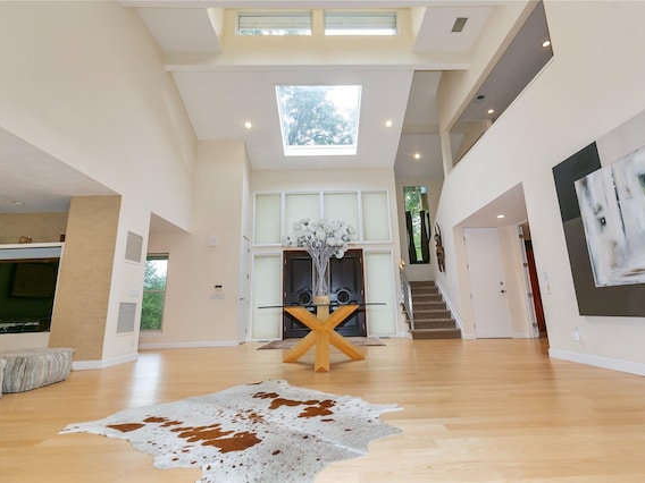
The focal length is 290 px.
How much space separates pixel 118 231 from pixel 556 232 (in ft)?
19.0

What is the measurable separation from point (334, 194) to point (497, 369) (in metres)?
5.81

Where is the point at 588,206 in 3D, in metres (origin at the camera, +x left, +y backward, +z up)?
(-2.76, -3.04, 0.36)

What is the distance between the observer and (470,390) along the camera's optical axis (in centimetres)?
222

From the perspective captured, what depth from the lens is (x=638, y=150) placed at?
2.50 m

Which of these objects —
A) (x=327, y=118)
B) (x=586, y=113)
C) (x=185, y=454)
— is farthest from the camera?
(x=327, y=118)

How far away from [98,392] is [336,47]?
6.54 metres

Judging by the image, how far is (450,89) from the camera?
6.69 m

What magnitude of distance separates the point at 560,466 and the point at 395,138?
720cm

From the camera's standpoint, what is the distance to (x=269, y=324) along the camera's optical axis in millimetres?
7213

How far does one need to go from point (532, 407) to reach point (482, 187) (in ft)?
14.1

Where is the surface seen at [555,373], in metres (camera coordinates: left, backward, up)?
(-2.18, -2.75, -1.24)

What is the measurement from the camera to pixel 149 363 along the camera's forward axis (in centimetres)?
415

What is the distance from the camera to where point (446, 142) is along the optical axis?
7.00m

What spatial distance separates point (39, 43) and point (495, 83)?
275 inches

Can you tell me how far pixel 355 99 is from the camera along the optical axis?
6748 mm

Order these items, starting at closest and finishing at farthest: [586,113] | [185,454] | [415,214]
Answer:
[185,454], [586,113], [415,214]

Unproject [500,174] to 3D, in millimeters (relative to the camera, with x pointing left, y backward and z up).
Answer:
(-2849, -4709, 1084)

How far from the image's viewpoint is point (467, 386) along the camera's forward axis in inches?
92.9

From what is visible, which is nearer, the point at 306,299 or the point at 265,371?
the point at 265,371

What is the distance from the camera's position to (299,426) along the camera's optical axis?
1.59 meters

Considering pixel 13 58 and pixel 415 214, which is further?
pixel 415 214

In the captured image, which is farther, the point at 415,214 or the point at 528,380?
the point at 415,214
